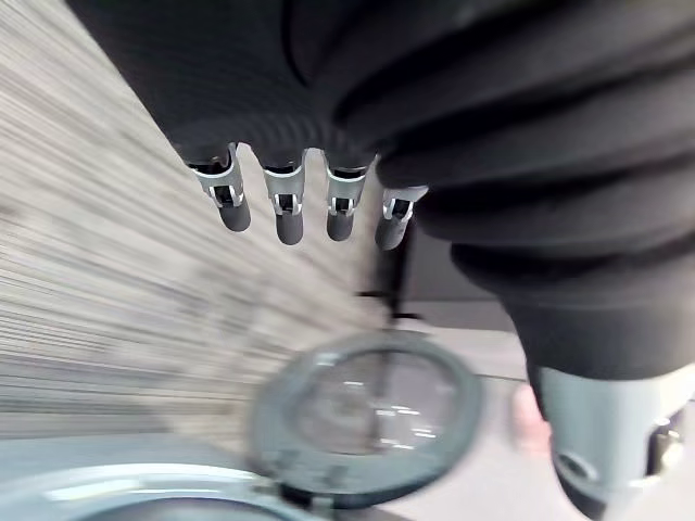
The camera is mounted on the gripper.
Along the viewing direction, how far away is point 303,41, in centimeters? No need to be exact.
8 cm
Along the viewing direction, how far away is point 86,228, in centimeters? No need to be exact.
58 cm
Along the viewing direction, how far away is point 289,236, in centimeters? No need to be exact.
25 cm
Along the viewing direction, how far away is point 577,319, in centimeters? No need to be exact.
9 cm
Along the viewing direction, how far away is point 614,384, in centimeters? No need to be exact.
12 cm
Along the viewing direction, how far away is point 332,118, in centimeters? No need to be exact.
10 cm
